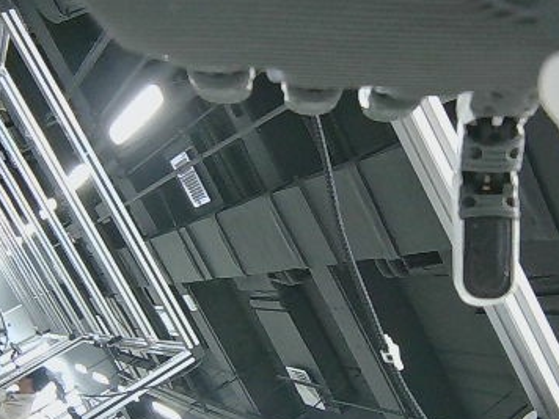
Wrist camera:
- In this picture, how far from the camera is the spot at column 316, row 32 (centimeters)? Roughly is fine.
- I'd estimate 9 cm.
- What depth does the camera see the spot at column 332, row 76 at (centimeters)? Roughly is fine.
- The depth is 10 cm.
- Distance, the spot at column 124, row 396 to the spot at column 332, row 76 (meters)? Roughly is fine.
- My estimate is 2.13 m.
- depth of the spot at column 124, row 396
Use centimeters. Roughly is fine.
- About 210 cm from the camera.
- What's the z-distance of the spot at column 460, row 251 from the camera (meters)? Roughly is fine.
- 0.21 m or so.
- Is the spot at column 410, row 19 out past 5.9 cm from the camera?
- yes
